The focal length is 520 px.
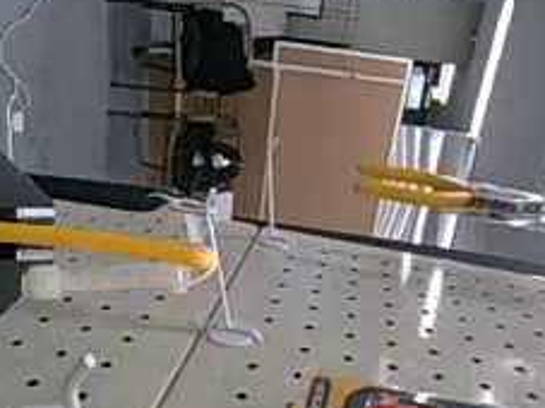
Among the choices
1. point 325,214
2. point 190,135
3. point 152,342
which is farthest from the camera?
point 325,214

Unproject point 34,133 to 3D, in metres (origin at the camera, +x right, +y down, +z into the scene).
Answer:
(-1.109, -0.330, 2.424)

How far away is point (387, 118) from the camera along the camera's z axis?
3340 mm

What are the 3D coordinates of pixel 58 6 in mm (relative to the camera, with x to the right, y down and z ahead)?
(-1003, -929, 2465)

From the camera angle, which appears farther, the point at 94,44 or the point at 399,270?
the point at 94,44

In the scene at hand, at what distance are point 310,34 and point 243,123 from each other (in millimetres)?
2663

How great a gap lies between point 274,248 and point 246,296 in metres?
0.102

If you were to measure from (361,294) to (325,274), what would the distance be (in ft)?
0.132

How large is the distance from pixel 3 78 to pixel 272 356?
2.237 metres

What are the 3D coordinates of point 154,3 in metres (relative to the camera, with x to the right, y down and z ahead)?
(-0.675, -1.147, 3.027)

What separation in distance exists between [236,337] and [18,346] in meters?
0.133

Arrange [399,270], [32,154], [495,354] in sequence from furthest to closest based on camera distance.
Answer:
[32,154] → [399,270] → [495,354]

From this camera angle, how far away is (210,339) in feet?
1.093

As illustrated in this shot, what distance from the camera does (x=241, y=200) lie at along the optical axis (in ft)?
12.197

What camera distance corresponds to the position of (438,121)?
6.036m

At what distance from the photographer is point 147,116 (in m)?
3.418

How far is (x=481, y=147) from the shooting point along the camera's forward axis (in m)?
4.416

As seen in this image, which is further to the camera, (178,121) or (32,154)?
(178,121)

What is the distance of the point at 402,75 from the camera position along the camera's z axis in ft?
10.665

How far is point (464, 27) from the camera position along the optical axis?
5.537 m

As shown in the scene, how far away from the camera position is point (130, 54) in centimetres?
329.3

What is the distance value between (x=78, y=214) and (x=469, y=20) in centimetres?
579.3

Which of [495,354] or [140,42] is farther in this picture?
[140,42]
